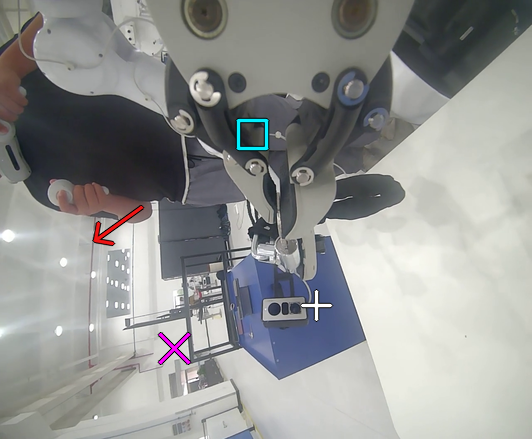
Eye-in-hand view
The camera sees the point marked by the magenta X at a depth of 5.83 m.
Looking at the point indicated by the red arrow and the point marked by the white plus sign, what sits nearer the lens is the point marked by the white plus sign.
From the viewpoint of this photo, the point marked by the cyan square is 0.09 m away.
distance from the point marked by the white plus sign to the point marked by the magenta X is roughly 7.04 m
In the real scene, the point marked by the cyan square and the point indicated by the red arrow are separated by 7.55 m, point to point.
